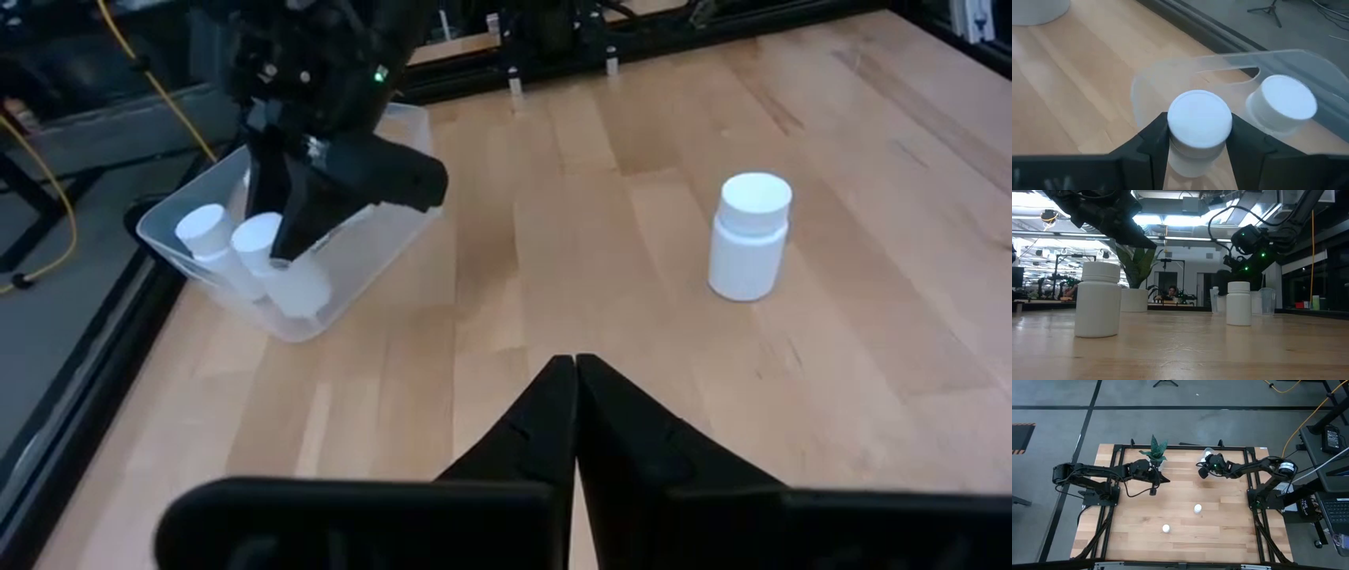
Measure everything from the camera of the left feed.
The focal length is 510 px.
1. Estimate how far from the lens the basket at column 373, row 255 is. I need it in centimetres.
I'd estimate 38.1 cm.
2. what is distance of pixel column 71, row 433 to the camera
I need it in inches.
Approximately 12.7 in.
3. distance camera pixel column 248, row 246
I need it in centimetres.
Roughly 31.7 cm.
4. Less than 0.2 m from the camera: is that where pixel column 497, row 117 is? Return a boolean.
false
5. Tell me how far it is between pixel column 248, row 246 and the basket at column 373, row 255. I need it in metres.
I'd say 0.088 m.
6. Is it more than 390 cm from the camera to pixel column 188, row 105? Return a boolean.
false
